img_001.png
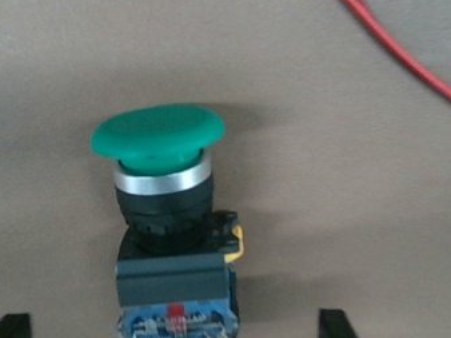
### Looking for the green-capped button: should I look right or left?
left

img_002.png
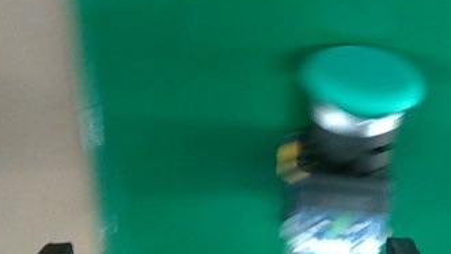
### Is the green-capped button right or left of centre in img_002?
right

